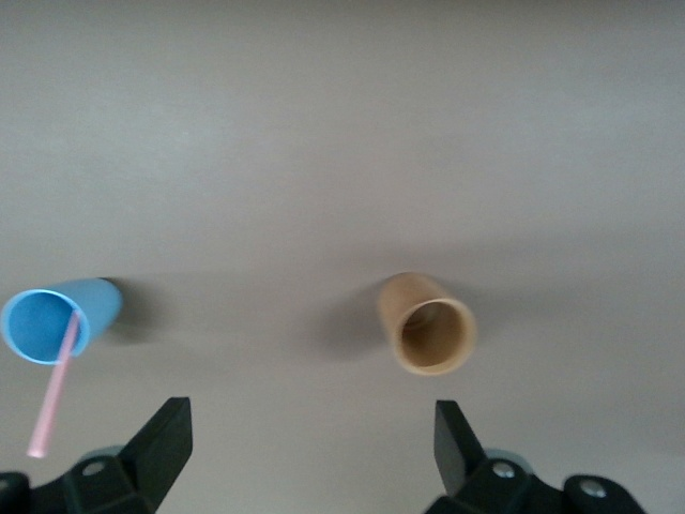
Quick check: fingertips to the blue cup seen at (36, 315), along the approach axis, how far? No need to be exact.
~0.28 meters.
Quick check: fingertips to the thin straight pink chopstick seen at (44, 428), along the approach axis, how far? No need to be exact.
~0.19 meters.
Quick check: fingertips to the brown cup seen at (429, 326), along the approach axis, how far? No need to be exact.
~0.34 meters.
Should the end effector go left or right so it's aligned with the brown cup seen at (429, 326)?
Right.
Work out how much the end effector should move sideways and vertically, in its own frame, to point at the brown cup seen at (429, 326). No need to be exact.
Right 0.12 meters, then down 0.06 meters.
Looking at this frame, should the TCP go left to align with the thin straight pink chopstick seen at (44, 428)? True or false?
True.
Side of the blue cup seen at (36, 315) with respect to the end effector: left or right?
Left.
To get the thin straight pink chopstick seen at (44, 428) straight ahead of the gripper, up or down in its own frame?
Down.
